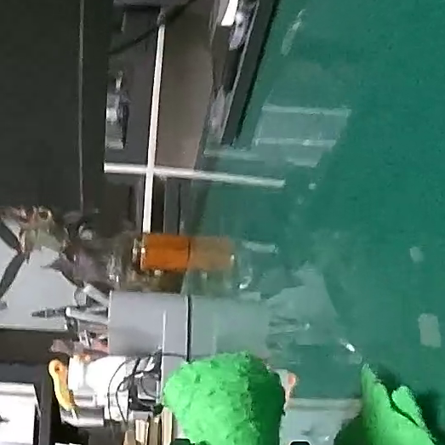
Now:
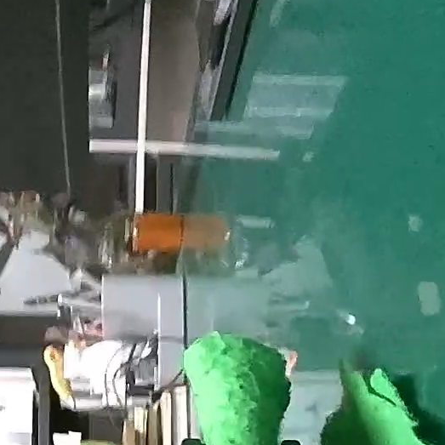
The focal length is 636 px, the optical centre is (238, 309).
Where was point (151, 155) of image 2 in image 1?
[159, 178]
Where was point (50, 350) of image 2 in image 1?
[55, 363]
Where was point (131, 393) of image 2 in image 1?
[133, 407]
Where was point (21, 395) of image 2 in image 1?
[23, 408]
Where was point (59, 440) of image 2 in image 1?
out of view
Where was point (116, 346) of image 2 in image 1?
[121, 361]
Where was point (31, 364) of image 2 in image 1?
[35, 379]
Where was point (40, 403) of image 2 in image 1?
[42, 415]
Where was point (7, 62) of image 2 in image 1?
[30, 79]
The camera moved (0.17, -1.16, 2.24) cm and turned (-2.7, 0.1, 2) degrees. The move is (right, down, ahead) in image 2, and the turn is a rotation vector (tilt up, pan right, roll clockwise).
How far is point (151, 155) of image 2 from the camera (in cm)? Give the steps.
Same point in image 1: (159, 178)
Lens distortion: too large to triangulate
Depth by eye: about 159.5 cm
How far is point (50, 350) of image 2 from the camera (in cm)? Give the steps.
Same point in image 1: (55, 363)
Lens distortion: too large to triangulate
Depth by eye: about 79.7 cm
